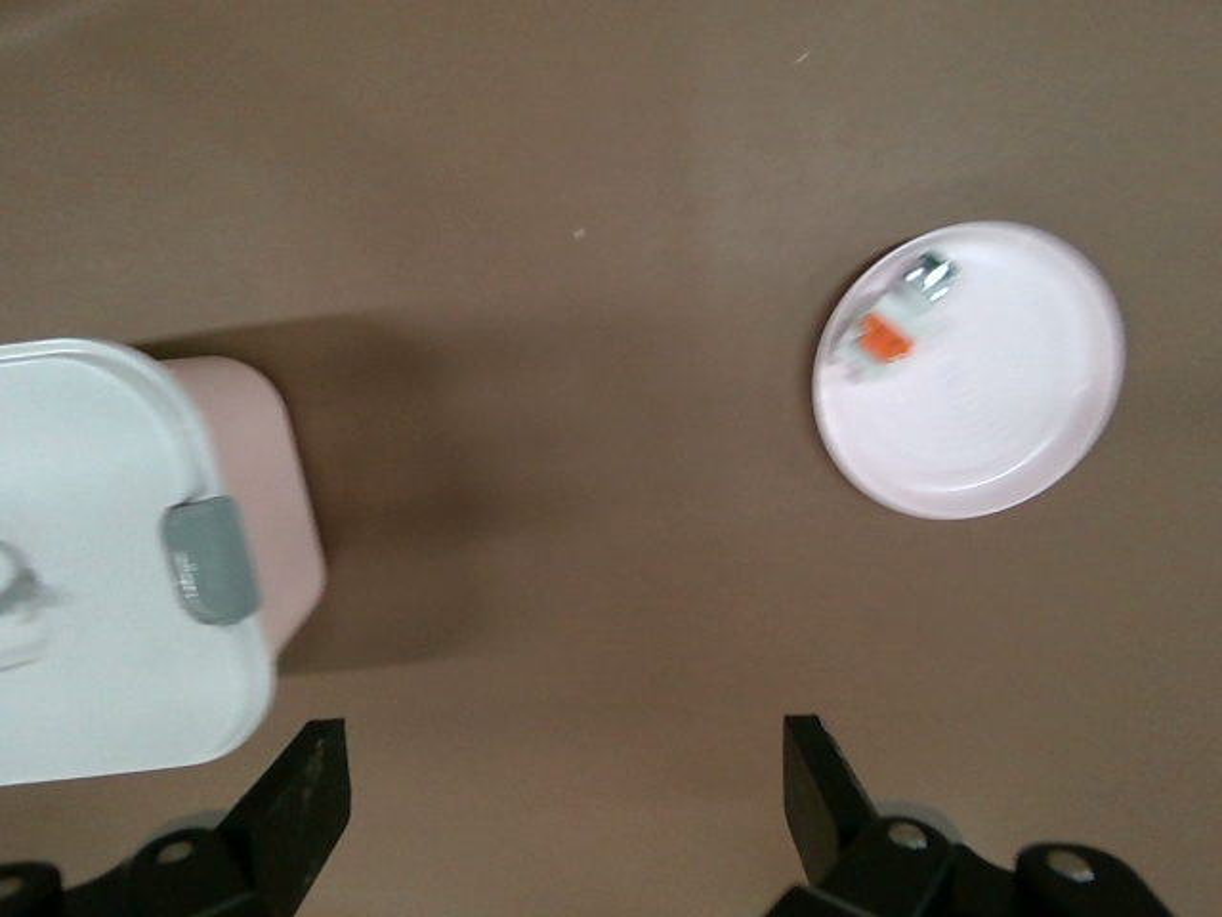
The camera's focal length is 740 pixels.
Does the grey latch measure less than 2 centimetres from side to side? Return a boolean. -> False
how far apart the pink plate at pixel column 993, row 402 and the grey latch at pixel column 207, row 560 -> ~47.2 centimetres.
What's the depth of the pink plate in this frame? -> ~47.8 centimetres.
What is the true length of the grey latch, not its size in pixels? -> ~6.7 centimetres.
